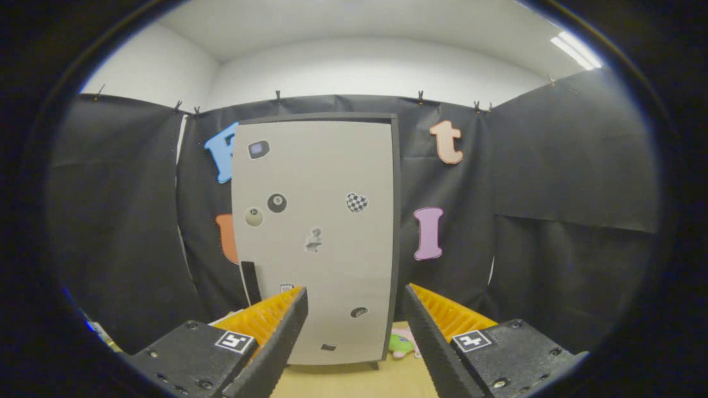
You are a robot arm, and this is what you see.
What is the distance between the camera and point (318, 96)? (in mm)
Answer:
961 mm.
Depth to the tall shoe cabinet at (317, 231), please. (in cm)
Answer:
It's 41.3 cm away.
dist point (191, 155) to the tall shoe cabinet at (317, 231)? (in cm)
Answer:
roughly 102.1 cm
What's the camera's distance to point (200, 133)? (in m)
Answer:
That's 0.918 m.
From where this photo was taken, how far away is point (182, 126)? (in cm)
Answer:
Looks like 84.9 cm.
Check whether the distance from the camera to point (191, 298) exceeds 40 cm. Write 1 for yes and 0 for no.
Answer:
1
